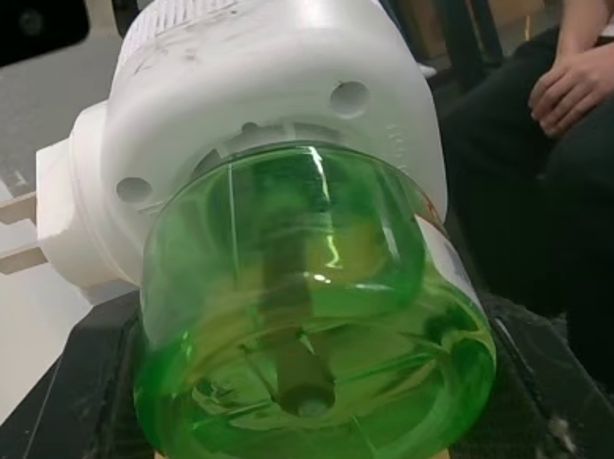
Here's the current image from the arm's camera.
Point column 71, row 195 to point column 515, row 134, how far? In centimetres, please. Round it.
~96 centimetres
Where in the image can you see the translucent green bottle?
column 307, row 335
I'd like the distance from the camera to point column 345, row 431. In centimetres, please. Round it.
Maybe 7 centimetres.
